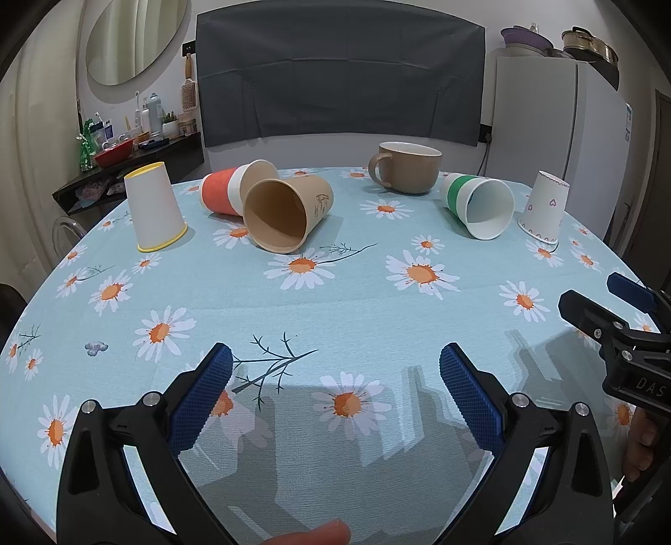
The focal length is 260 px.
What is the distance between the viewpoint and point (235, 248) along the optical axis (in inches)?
9.68

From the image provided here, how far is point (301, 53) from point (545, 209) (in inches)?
35.71

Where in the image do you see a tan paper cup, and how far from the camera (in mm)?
(284,214), 267 mm

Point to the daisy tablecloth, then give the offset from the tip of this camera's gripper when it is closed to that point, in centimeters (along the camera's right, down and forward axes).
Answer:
[336,310], offset (0.2, -0.8, 5.1)

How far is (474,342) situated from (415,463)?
0.09m

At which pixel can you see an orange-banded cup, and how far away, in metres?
(234, 188), 0.248 metres

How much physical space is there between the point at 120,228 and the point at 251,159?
28.51 inches

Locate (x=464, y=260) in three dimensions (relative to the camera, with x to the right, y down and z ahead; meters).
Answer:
(0.128, -0.012, 0.234)

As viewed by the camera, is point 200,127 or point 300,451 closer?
point 300,451

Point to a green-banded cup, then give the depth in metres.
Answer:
(478, 206), 0.293 metres

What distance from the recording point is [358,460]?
100 mm

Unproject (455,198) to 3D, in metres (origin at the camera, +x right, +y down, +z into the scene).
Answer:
(0.145, -0.088, 0.277)

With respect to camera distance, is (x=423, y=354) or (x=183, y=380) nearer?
(x=183, y=380)

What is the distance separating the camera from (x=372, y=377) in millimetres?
139

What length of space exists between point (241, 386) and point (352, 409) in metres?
0.06

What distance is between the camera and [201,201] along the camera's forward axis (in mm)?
290

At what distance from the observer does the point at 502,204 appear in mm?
261

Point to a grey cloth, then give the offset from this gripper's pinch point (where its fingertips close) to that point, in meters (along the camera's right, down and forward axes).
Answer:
(340, 80), offset (0.021, -0.733, 0.619)

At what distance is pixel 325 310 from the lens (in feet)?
0.60

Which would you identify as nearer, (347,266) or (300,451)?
(300,451)

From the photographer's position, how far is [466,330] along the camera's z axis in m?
0.17

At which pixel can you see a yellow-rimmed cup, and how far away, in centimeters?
(154,208), 22.8 centimeters

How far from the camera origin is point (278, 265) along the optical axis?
22.3 centimetres
